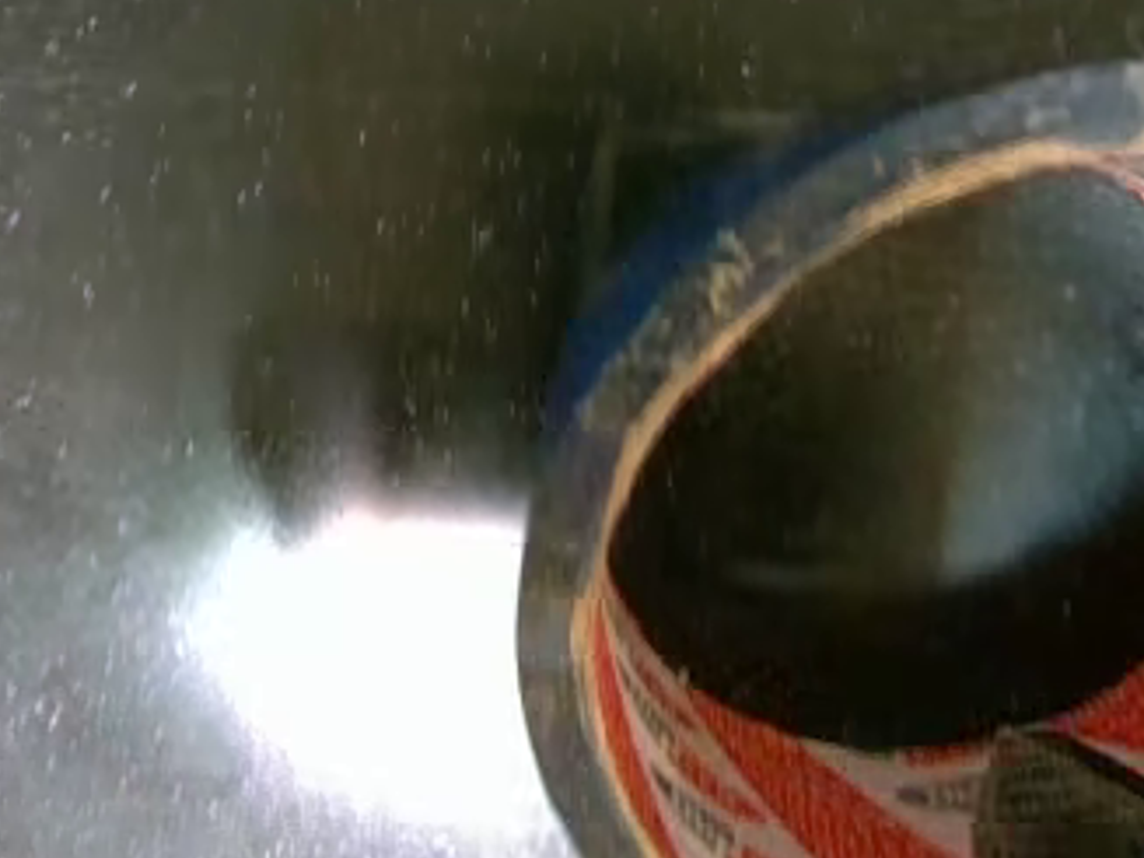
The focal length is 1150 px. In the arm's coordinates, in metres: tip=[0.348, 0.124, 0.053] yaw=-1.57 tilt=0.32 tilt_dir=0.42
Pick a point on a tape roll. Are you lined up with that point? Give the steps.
Tape roll: pixel (928, 516)
Going straight down, the gripper lands at: (508, 559)
Gap right in the picture ≈ 0.051 m
Gap up in the picture ≈ 0.009 m
Picture right, in the arm's axes = (cos(yaw), sin(yaw)) = (cos(-1.57), sin(-1.57)) = (0.001, -1.000)
Picture up, in the arm's axes = (-sin(yaw), cos(yaw)) = (1.000, 0.001)
Move = gap right × picture right + gap up × picture up = 0.051 × (0.001, -1.000) + 0.009 × (1.000, 0.001) = (0.009, -0.051) m
Target = tip + move = (0.348, 0.124) + (0.009, -0.051) = (0.357, 0.073) m
Distance to move = √(0.009² + (-0.051)²) = 0.052 m
Lined up (within 0.02 m)? 0.052 ≥ 0.02, so no
